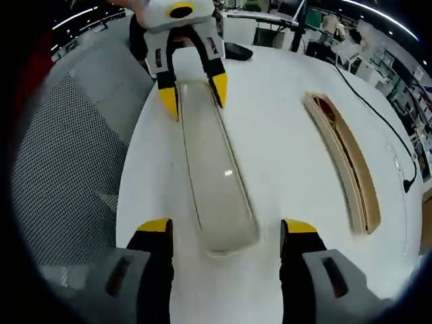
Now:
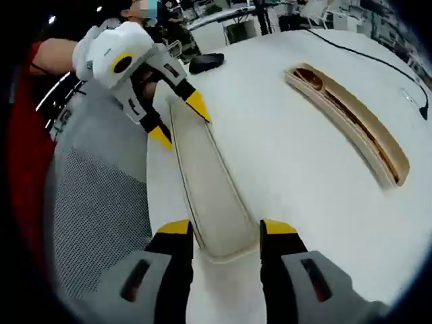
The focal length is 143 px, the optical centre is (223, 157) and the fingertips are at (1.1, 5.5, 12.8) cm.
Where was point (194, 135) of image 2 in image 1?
[203, 113]
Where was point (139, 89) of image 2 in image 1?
[171, 46]
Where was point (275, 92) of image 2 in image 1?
[290, 109]
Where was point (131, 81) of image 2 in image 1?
[169, 34]
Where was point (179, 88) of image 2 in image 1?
[210, 64]
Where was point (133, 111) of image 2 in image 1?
[155, 61]
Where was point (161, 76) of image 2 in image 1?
[198, 46]
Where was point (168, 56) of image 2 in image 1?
[215, 31]
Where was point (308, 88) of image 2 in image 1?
[322, 119]
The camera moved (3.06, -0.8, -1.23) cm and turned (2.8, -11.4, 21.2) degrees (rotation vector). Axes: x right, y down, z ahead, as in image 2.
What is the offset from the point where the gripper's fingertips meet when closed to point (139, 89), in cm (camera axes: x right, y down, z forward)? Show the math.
Match in image 1: (171, 46)
Lens distortion: too large to triangulate
Estimated depth: about 15.8 cm
Right of the camera: about -11.7 cm
Down from the camera: about -9.5 cm
Offset = (right, down, depth) - fingertips = (-11.7, -9.5, 15.8) - (1.1, 5.5, 12.8) = (-12.8, -15.0, 3.0) cm
If I closed now, would that point be between the fingertips? no
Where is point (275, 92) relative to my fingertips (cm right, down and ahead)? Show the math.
Match in image 1: (290, 109)
Lens distortion: large, but it has little effect on this depth
With the camera's turn undone = (290, 109) rotated by (-2.8, 11.4, -21.2) degrees = (302, 84)
Disparity in x = 302 - 275 = 27 px
Pixels from centre = 302 - 223 = 79 px
Depth = (focal length * move right - pixels from centre * move ahead) / disparity = (143 * 3.06 - 79 * (-1.23)) / 27 = (437.58 - (-97.17)) / 27 = 534.75 / 27 = 19.8 cm
Right of the camera: about 8.3 cm
Down from the camera: about -10.2 cm
Offset = (right, down, depth) - fingertips = (8.3, -10.2, 19.8) - (1.1, 5.5, 12.8) = (7.2, -15.7, 7.0) cm
If I closed now, would that point be between the fingertips? no
